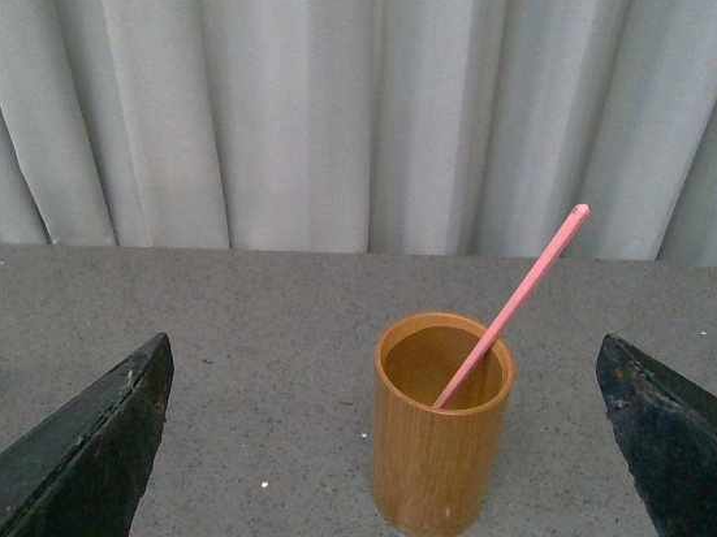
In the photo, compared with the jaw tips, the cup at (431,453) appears lower.
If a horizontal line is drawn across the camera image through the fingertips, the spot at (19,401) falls below it.
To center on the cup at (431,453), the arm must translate right.
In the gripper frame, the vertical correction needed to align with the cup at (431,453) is 19 centimeters down.
